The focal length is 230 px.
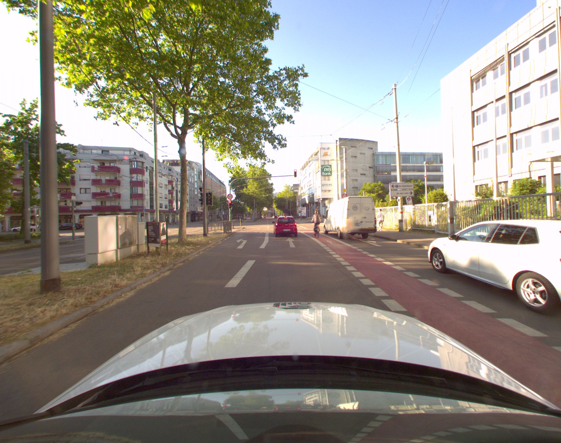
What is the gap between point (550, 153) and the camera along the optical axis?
14.2 metres

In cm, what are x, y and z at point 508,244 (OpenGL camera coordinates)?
(411, -40, -406)

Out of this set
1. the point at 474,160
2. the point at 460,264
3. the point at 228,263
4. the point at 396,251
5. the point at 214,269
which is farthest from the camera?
the point at 474,160

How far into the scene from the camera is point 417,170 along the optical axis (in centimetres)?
7556

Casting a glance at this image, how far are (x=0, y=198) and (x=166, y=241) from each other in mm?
28595

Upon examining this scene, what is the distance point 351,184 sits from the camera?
7300 centimetres

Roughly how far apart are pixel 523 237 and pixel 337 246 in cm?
770

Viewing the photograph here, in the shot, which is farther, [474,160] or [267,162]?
[474,160]

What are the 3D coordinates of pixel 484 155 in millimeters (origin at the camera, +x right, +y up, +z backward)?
(26391, 8481, -28983)

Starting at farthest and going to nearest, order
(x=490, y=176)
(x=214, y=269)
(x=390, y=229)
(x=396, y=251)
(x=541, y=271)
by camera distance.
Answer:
(x=490, y=176) → (x=390, y=229) → (x=396, y=251) → (x=214, y=269) → (x=541, y=271)

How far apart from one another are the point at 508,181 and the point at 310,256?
105ft

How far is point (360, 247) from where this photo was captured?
35.5 feet

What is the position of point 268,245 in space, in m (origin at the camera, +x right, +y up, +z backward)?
(-0.58, -1.20, -11.81)

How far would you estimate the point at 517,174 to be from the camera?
24.9 meters

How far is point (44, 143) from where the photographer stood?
4.55m

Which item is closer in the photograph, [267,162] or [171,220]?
[267,162]

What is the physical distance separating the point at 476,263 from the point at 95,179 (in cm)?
6211

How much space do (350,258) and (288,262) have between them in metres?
2.25

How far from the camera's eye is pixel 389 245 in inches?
456

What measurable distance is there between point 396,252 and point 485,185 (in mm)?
30008

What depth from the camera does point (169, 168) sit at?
244 ft

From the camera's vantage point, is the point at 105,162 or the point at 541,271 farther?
the point at 105,162

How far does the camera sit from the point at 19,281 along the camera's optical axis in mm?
5776
